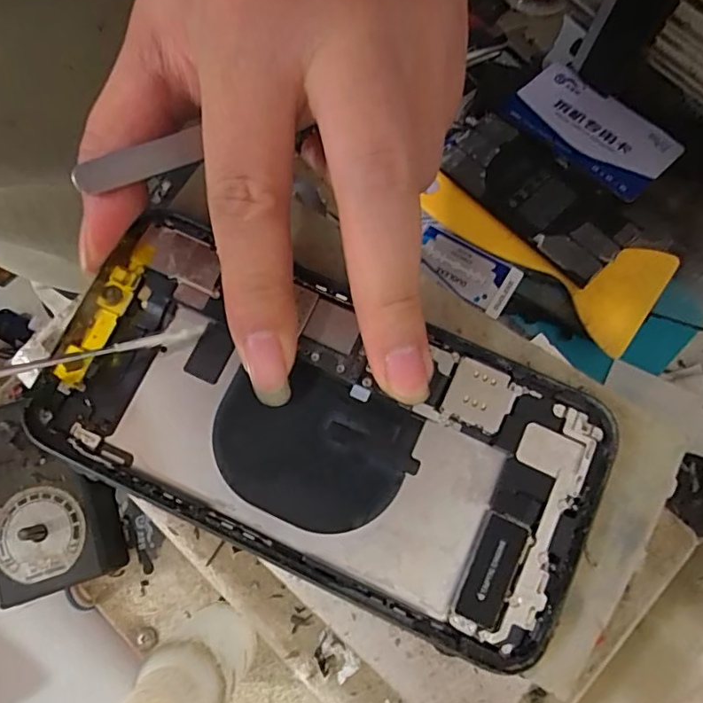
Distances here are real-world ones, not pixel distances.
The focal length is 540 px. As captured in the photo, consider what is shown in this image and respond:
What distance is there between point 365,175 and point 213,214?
0.04 m

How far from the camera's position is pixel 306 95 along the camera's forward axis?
132 millimetres

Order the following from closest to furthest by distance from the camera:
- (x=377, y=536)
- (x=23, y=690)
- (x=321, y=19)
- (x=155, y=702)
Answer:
(x=321, y=19), (x=377, y=536), (x=155, y=702), (x=23, y=690)

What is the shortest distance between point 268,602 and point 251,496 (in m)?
0.07

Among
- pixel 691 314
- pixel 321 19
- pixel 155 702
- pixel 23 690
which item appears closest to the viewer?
pixel 321 19

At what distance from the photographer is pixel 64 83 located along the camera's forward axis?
26.0 centimetres

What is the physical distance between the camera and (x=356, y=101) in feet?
0.39

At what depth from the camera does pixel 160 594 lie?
10.35 inches

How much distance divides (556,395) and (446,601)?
0.06 metres

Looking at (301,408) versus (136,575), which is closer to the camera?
(301,408)

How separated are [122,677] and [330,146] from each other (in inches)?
31.27

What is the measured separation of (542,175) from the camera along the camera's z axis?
272 millimetres

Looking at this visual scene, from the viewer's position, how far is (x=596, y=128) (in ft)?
0.92

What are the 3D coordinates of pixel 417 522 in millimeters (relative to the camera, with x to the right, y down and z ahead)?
(18, 46, 143)

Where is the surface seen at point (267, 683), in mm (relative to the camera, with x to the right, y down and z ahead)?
(-40, 158, 254)

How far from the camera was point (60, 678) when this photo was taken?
667 millimetres

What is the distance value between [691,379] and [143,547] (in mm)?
294

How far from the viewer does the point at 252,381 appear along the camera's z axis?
0.15 meters

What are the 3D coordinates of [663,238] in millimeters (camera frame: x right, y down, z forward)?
(154, -55, 264)

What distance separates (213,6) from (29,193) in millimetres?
214

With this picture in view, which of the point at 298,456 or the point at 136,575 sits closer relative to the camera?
the point at 298,456

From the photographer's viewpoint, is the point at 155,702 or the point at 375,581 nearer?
the point at 375,581

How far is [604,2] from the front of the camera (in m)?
0.25
